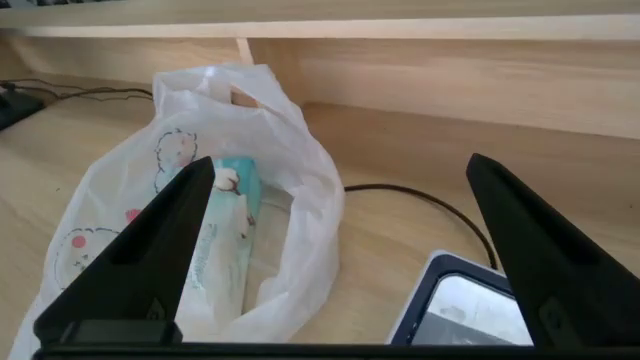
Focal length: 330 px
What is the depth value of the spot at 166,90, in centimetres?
34.1
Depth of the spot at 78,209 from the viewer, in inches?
10.6
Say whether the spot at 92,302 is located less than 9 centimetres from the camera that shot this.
Yes
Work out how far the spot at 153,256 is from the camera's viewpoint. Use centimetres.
7.9
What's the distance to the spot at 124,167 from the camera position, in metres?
0.307
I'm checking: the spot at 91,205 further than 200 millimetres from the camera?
Yes
